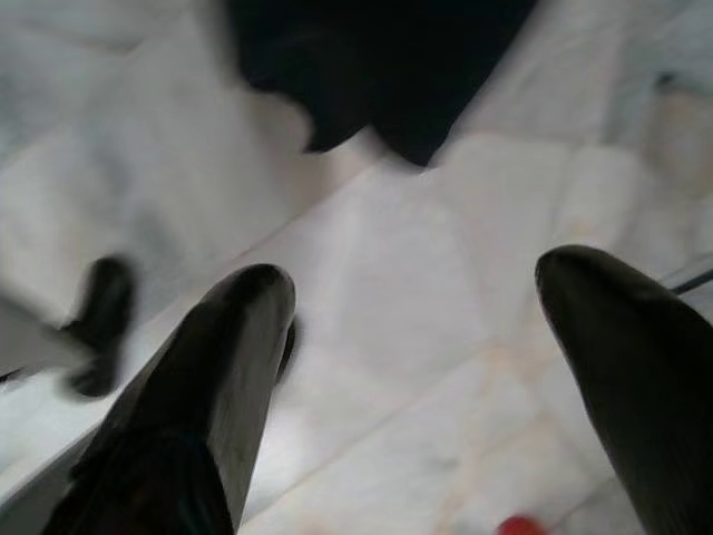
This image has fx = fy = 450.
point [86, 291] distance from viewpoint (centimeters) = 53
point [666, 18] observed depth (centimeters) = 80
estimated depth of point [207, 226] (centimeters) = 56
